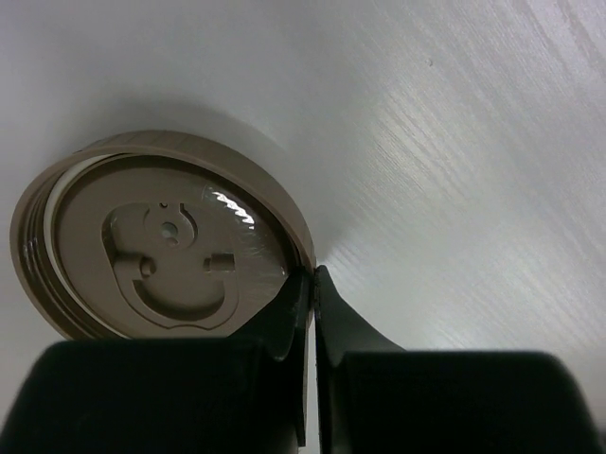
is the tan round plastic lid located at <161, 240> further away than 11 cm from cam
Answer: yes
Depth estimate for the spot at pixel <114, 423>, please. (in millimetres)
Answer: That's 30 mm.
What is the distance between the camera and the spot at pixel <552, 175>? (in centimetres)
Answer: Maybe 13 cm.
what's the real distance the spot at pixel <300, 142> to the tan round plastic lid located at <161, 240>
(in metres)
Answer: Looks like 0.06 m.
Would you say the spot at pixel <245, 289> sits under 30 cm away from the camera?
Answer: yes
